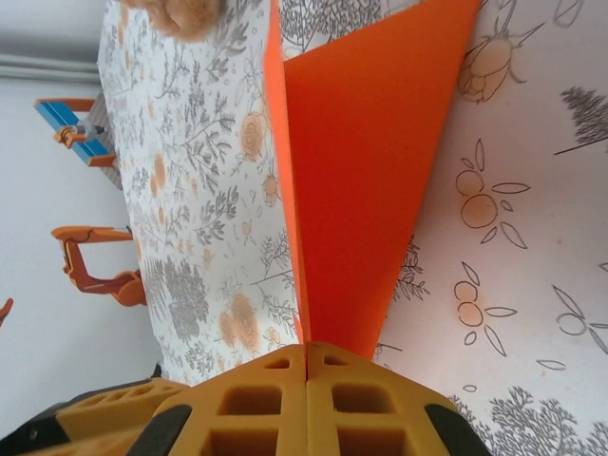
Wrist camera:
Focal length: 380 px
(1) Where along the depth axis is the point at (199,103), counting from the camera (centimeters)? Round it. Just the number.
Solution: 30
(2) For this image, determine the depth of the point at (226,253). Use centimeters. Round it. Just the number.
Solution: 30
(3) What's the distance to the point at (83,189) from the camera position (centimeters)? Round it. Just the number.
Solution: 65
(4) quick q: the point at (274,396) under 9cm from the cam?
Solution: yes
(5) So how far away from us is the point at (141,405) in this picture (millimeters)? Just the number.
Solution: 156
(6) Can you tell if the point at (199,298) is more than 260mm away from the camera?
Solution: yes
